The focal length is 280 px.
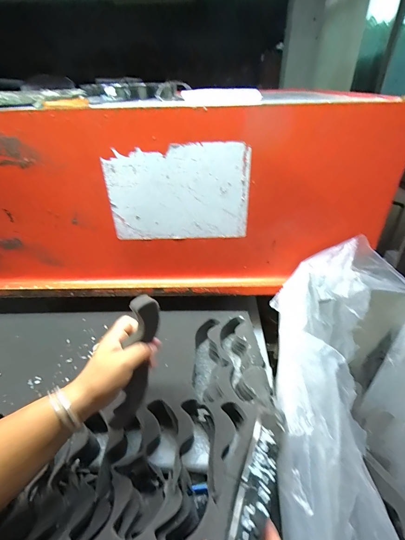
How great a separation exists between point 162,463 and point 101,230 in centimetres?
41.4

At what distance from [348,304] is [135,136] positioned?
41.3cm

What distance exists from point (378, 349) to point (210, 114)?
551mm

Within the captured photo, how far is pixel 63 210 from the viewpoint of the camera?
525mm

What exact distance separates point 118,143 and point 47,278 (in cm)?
32.5

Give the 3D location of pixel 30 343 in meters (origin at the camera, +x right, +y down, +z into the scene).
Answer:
(-0.344, 0.147, 0.569)

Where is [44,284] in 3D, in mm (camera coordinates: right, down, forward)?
(-332, 31, 599)

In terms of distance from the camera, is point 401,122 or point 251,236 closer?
point 401,122

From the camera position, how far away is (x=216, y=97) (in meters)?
0.525

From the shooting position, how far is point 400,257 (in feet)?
1.691

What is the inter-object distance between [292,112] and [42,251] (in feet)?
1.724

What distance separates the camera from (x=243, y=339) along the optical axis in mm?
571

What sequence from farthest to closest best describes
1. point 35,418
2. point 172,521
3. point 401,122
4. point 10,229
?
point 10,229
point 401,122
point 172,521
point 35,418

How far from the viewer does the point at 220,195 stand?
1.657 ft

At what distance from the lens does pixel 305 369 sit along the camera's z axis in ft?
1.410

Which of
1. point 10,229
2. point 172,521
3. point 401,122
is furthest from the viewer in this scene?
point 10,229

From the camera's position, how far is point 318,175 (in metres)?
0.503

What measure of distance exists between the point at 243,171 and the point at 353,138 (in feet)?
0.599

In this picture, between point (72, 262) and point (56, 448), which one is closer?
point (56, 448)

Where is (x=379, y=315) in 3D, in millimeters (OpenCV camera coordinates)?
(320, 83, 514)

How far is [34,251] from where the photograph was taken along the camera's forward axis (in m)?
0.575

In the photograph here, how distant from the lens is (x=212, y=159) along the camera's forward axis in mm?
473
